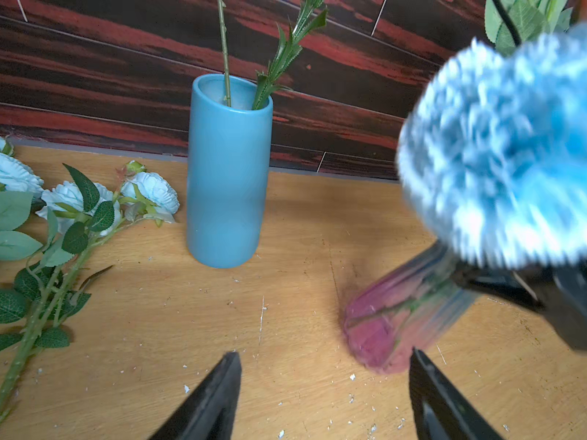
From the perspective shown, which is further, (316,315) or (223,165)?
(316,315)

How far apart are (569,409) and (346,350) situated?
392 mm

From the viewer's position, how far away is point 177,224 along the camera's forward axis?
1.262 ft

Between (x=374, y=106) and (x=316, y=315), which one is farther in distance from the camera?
(x=374, y=106)

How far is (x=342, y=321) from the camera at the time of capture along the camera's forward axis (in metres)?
0.348

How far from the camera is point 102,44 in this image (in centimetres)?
35.8

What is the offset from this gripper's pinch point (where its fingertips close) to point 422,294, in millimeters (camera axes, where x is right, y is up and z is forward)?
(109, -13, 121)

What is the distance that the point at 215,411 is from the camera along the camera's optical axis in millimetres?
75

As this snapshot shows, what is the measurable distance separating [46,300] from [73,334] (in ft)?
0.134

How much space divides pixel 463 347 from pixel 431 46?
49.7 centimetres

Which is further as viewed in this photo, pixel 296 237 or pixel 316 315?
pixel 296 237

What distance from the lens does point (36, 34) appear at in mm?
342

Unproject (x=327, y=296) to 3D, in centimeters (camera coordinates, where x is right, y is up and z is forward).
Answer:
(5.4, -10.9, 36.8)

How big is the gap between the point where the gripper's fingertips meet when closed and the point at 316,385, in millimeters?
236

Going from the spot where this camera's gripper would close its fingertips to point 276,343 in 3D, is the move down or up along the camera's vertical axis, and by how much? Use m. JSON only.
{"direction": "down", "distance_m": 0.093}

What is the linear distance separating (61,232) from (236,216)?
0.603 feet

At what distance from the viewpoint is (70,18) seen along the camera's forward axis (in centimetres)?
33.5

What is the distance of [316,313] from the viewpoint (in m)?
0.347

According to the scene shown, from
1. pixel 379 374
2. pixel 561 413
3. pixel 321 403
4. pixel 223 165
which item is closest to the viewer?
pixel 223 165

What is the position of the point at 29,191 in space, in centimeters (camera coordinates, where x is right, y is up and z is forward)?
(-28.7, 2.9, 30.6)

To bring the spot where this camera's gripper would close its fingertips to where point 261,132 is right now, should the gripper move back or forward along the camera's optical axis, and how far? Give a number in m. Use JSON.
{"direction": "forward", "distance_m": 0.147}

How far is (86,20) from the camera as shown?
338 millimetres

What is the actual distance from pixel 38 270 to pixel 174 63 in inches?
11.59

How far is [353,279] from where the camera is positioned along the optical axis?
0.400m

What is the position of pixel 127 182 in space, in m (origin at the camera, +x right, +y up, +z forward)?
(-0.214, 0.046, 0.348)

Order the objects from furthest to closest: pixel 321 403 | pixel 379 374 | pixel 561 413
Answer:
pixel 561 413, pixel 379 374, pixel 321 403

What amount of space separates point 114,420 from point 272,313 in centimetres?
17.1
